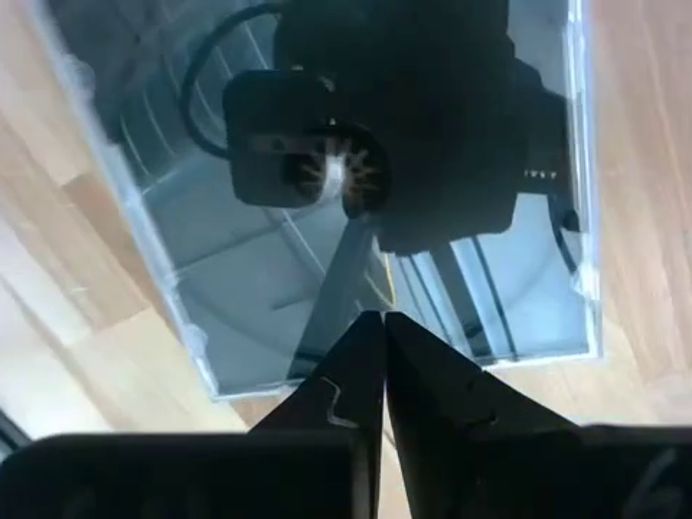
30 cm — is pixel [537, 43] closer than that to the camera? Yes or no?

Yes.

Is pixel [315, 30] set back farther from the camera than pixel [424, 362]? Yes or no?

Yes.

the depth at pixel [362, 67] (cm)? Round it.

11 cm.

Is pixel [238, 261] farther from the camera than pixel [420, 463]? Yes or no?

Yes.

